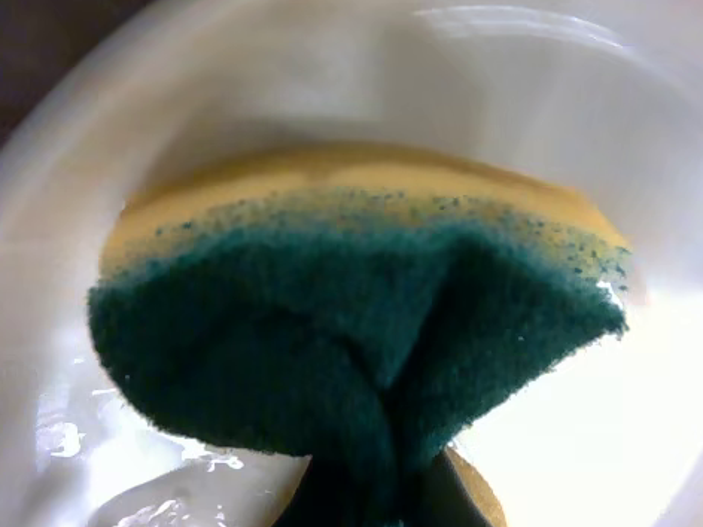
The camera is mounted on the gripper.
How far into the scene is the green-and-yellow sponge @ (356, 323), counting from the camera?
8.5cm
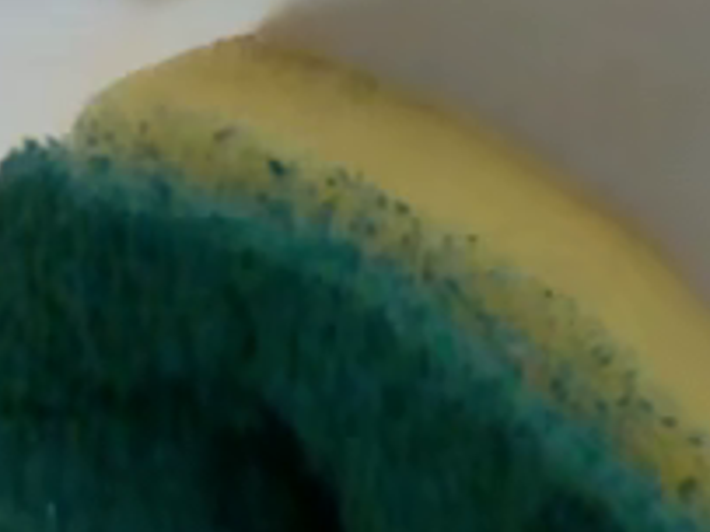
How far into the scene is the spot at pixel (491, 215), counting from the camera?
9.0cm
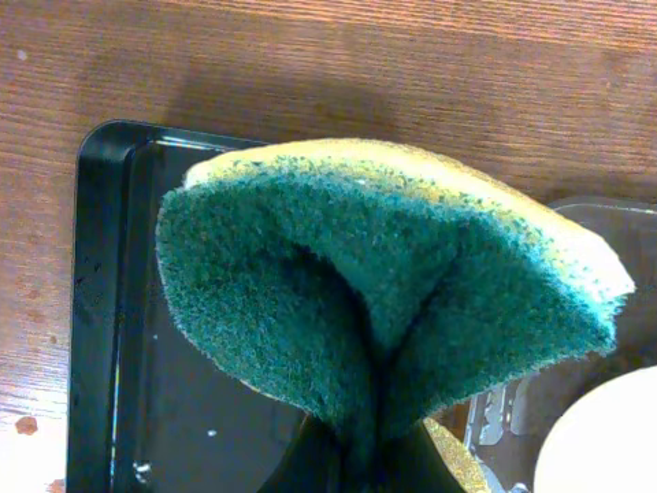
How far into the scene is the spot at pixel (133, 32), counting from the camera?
27.0cm
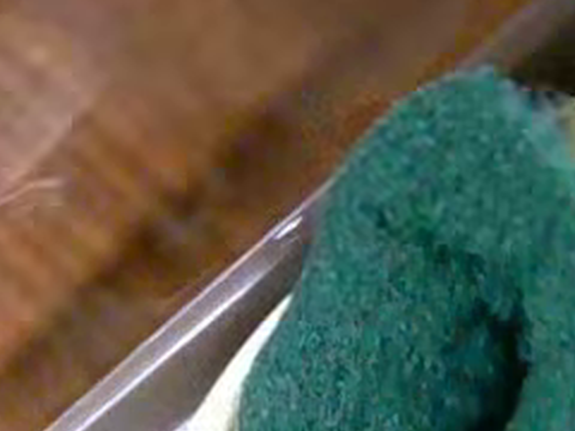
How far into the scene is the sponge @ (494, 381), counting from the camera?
7.5cm
